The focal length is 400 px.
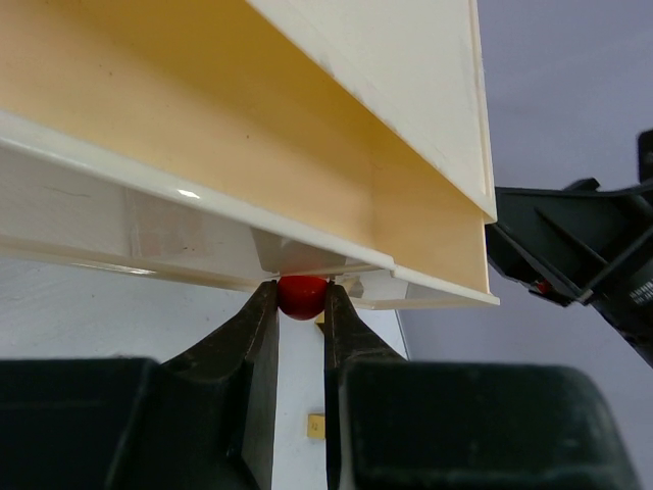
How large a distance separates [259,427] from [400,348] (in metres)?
0.578

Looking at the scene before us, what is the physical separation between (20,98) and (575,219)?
0.866ft

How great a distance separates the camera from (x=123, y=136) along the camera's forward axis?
0.442 feet

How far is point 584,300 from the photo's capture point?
242 millimetres

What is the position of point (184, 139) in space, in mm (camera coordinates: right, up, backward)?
(-51, 41, -151)

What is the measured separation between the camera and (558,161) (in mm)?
504

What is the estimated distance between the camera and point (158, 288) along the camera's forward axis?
316 mm

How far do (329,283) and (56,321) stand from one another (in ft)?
0.698

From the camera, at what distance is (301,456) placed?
40.8 centimetres

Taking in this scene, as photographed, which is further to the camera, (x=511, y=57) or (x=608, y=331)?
(x=608, y=331)

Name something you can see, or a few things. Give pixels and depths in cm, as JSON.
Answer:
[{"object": "red drawer knob", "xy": [302, 294], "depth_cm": 13.1}]

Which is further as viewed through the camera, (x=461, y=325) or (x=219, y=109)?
(x=461, y=325)

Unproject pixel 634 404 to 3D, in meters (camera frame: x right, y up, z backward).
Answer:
(0.429, -0.212, -0.539)

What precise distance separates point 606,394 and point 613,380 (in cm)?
2.5

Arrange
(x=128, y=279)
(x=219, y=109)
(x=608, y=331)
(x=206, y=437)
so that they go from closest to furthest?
(x=206, y=437)
(x=219, y=109)
(x=128, y=279)
(x=608, y=331)

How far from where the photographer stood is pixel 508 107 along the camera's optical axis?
0.515m

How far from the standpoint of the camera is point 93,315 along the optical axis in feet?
0.900

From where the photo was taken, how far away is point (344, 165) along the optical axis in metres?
0.229
